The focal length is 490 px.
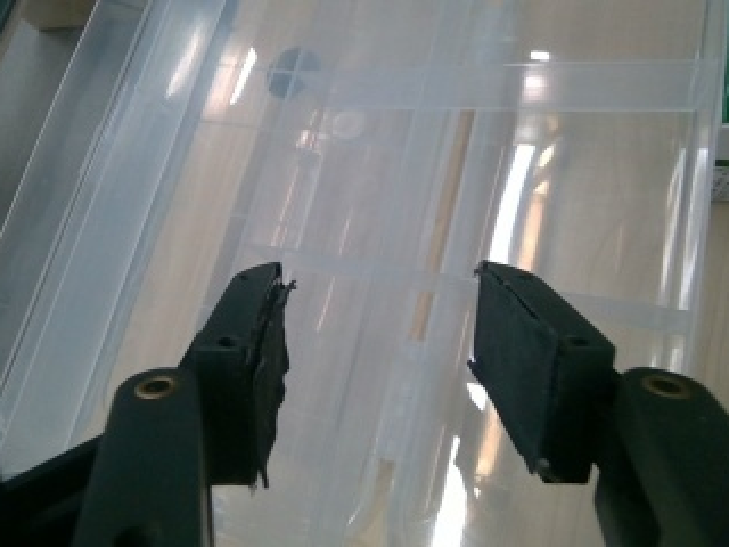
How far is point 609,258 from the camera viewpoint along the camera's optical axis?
29.4 centimetres

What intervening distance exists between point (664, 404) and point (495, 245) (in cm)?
25.8

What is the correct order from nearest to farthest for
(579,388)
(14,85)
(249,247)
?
1. (579,388)
2. (249,247)
3. (14,85)

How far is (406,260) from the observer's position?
0.33m

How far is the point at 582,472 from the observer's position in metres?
0.08

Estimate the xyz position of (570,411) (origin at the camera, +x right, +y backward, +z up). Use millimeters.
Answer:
(31, -76, -21)

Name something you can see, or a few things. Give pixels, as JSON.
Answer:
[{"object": "clear plastic bin", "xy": [486, 172]}]

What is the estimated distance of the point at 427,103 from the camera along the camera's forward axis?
36.2 cm

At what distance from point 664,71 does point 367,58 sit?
0.20 metres

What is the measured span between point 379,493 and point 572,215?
20.4cm

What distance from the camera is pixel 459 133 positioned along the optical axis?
348mm

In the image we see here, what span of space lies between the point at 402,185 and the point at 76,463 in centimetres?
30.8

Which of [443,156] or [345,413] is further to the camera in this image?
[443,156]

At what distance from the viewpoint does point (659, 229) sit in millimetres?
289

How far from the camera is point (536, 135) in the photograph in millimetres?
329

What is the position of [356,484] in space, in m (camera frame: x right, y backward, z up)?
(-0.005, -0.303, -0.129)

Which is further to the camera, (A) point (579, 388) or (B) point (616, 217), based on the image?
(B) point (616, 217)

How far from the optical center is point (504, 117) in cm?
33.9
